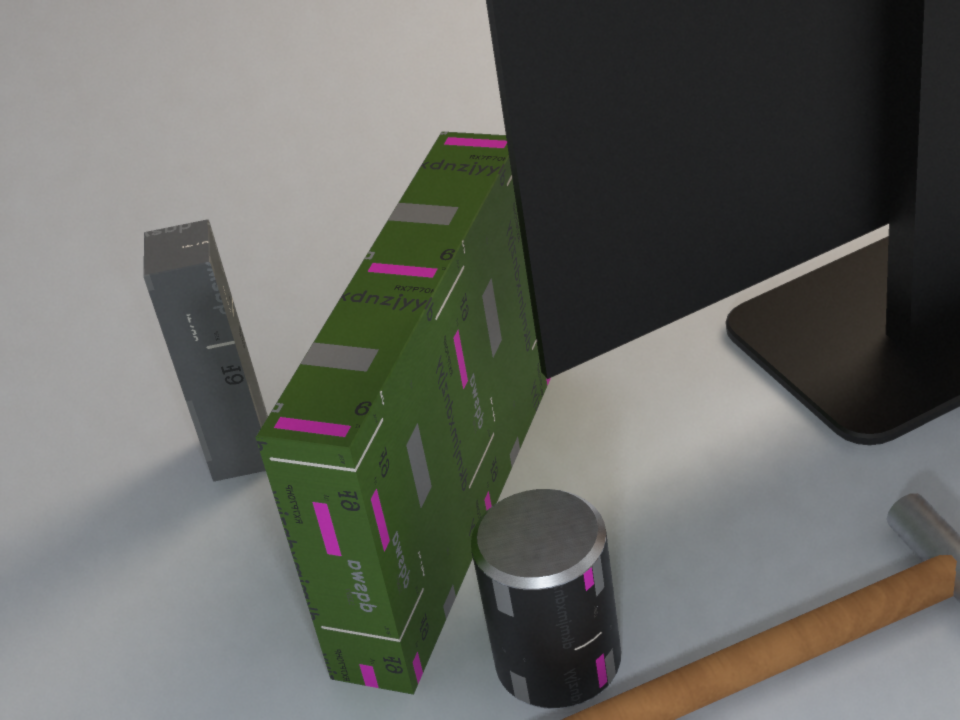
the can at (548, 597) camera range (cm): 84.5
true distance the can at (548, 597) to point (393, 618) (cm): 9.6
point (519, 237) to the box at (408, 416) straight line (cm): 19.9
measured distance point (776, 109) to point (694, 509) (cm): 25.6
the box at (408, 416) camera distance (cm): 87.7
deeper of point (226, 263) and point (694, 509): point (226, 263)
